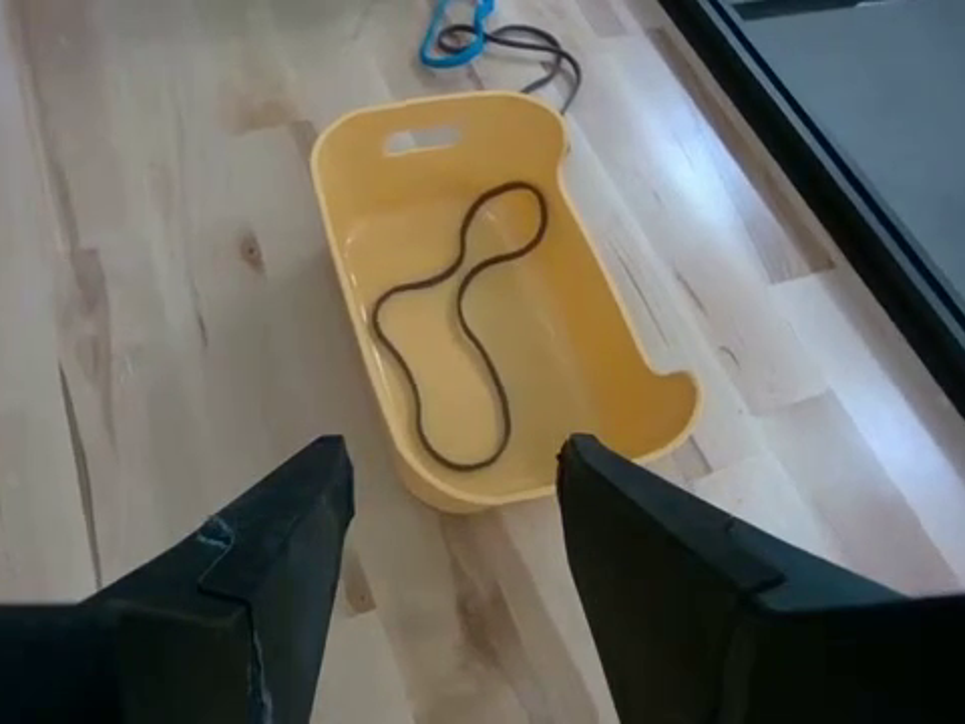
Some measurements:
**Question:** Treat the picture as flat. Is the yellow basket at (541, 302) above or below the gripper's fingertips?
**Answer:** Above.

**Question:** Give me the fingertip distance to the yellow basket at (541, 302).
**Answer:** 18.2 centimetres.

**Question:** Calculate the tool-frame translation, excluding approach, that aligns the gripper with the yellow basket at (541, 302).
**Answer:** Right by 4.8 centimetres, then down by 2.1 centimetres.

